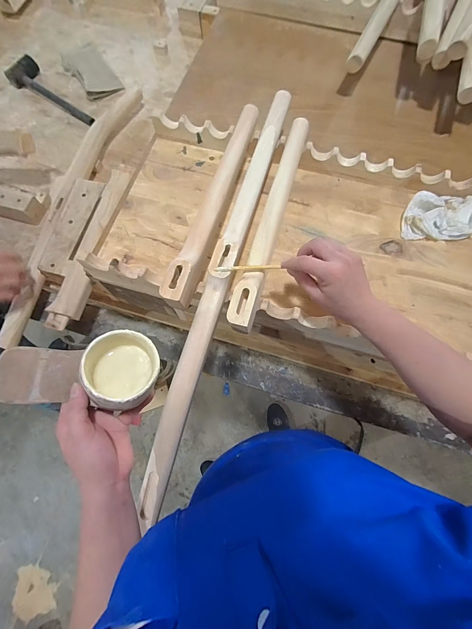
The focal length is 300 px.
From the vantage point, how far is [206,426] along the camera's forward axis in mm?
1304

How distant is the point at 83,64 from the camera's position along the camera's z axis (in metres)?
0.922

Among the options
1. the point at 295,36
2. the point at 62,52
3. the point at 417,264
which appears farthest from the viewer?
the point at 62,52

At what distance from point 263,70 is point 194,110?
20.7 centimetres

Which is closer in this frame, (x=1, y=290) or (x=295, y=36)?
(x=1, y=290)

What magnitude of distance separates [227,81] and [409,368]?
2.404ft

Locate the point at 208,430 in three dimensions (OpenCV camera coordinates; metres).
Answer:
(-0.119, 0.508, 1.298)

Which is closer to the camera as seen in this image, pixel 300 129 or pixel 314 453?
pixel 314 453

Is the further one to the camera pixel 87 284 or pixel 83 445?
pixel 87 284

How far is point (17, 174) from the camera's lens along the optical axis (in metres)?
0.816

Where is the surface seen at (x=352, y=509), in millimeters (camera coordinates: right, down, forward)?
(92, 153, 233)

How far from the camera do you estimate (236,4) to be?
0.766 meters

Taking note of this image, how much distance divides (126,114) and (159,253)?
584 mm

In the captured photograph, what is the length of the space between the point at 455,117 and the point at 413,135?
120mm

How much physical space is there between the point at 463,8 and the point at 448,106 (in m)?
0.168

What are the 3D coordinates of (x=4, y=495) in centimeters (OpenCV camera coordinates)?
(-93.6, 73.2, 119.8)

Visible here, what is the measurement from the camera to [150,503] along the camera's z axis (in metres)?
0.389

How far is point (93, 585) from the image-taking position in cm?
28.9

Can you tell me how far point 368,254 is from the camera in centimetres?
53.0

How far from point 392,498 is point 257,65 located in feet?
2.910

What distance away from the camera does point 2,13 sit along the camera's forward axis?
3.326ft

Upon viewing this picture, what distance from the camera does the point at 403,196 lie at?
0.567 metres

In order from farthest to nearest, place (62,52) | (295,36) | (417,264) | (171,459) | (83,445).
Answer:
(62,52) > (295,36) > (417,264) > (171,459) > (83,445)
